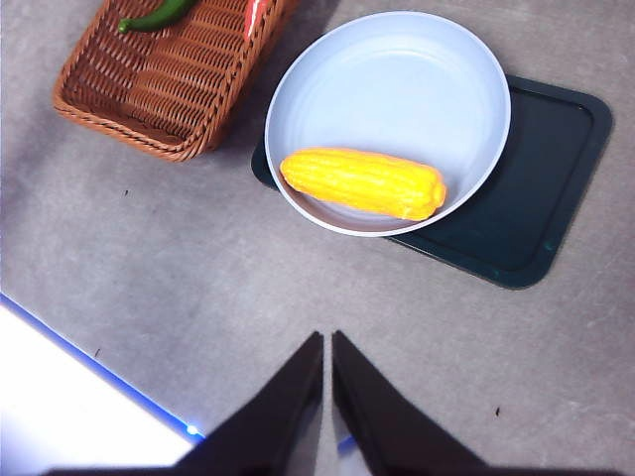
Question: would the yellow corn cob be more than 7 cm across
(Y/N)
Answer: N.

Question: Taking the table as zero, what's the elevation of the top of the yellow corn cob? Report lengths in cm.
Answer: 5.4 cm.

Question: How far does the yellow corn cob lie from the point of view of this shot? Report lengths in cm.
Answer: 31.8 cm.

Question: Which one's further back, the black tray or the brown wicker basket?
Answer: The brown wicker basket.

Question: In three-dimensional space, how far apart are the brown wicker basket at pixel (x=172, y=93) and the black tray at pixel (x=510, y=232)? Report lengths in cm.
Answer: 35.0 cm.

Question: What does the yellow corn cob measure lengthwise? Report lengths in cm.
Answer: 13.3 cm.

